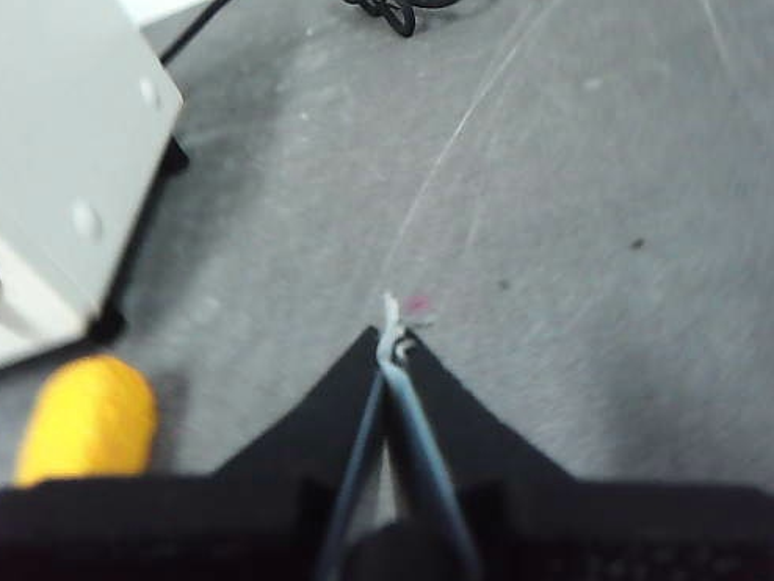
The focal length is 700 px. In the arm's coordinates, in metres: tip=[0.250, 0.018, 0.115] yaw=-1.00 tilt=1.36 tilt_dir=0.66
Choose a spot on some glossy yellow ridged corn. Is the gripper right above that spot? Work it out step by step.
Glossy yellow ridged corn: at (93, 420)
Where the gripper would land: below the image
Offset right in the image ~ -0.145 m
Offset up in the image ~ 0.074 m
Image right, in the arm's axes = (cos(yaw), sin(yaw)) = (cos(-1.00), sin(-1.00)) = (0.540, -0.841)
Image up, in the arm's axes = (-sin(yaw), cos(yaw)) = (0.841, 0.540)
Move = offset right * image right + offset up * image up = -0.145 * (0.540, -0.841) + 0.074 * (0.841, 0.540) = (-0.016, 0.162) m
New position = tip + move = (0.250, 0.018) + (-0.016, 0.162) = (0.234, 0.180) m
Length of the move = sqrt((-0.016)**2 + 0.162**2) = 0.163 m
Lined up (within 0.02 m)? 0.163 >= 0.02, so no
